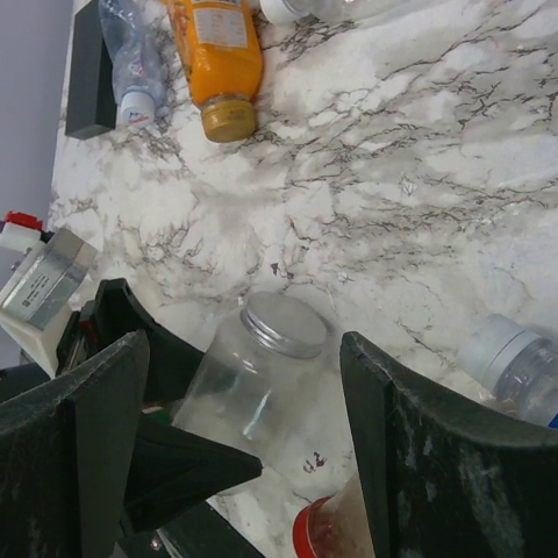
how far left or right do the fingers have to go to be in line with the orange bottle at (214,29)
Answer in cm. left by 2.6
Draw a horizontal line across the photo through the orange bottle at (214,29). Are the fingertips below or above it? below
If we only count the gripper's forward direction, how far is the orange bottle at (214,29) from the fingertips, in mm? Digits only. 266
